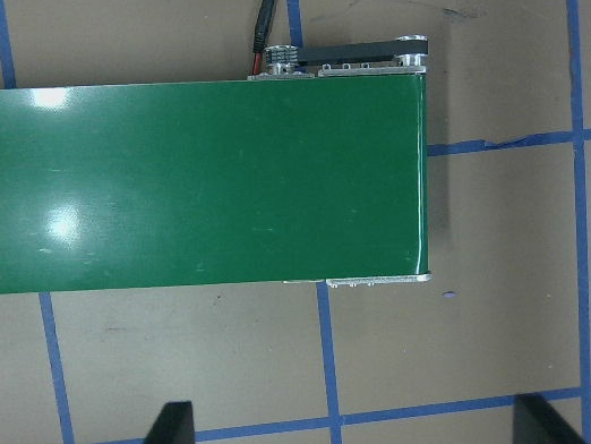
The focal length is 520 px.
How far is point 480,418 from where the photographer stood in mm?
492

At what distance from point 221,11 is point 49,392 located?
37.1 cm

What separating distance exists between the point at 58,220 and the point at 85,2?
0.613 feet

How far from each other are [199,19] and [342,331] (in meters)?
0.299

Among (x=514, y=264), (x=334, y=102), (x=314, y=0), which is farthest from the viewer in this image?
(x=514, y=264)

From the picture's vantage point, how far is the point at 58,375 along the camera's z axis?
19.03 inches

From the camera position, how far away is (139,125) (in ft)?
1.243

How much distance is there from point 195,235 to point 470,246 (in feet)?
0.804

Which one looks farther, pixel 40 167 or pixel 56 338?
pixel 56 338

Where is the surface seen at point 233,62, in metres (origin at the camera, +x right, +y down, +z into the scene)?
(-0.052, -0.135, 0.443)

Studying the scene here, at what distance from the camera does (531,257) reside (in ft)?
1.541

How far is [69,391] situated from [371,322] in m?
0.282

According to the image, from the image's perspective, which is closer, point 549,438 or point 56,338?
point 549,438

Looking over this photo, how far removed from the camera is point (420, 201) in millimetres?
388

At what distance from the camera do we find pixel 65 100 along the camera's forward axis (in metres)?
0.376

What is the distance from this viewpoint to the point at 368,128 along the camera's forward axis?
381 mm

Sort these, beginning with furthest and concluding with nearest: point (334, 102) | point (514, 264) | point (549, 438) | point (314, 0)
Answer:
point (514, 264) → point (314, 0) → point (334, 102) → point (549, 438)

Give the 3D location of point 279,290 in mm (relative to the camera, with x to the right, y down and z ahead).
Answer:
(-15, 62, 472)

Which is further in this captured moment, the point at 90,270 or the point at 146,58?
the point at 146,58

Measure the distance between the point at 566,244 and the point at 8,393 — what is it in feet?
1.722

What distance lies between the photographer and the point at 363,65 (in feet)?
1.277

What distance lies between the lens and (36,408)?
1.599 ft

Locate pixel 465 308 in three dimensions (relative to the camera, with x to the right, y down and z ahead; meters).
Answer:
(0.156, 0.080, 0.476)
